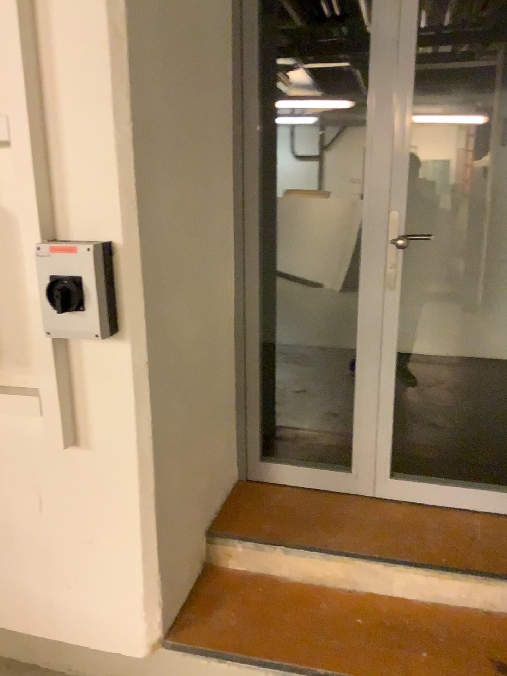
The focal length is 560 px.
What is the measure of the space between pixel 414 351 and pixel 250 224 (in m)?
2.53

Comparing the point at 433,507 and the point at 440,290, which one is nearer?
the point at 433,507

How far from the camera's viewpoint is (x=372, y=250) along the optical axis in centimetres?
202

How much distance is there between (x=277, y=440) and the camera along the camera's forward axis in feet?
9.32

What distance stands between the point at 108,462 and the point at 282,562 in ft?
2.62

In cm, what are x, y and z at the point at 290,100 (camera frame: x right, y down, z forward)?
(28, -167, 405)

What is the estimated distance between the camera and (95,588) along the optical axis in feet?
5.63

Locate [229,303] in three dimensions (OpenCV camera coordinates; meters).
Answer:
(-0.09, -0.11, 2.22)

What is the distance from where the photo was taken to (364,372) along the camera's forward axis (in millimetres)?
2191

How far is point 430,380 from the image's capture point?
3840mm

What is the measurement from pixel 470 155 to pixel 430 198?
0.37 m

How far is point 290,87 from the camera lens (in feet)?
13.2

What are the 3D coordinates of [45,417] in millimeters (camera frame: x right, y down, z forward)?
(-593, 248, 1600)

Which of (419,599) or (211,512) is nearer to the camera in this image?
(419,599)

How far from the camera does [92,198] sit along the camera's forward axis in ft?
4.58

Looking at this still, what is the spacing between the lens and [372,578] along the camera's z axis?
193 centimetres

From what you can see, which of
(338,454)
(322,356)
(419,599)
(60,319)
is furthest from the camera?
(322,356)

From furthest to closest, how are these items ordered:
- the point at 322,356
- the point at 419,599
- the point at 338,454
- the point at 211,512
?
the point at 322,356 > the point at 338,454 > the point at 211,512 > the point at 419,599

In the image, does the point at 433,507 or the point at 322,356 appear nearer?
the point at 433,507

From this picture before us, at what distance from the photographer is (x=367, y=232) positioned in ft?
6.62

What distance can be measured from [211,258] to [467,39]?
2.86 metres

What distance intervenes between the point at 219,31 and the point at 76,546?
5.65 feet

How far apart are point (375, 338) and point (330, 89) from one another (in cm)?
252
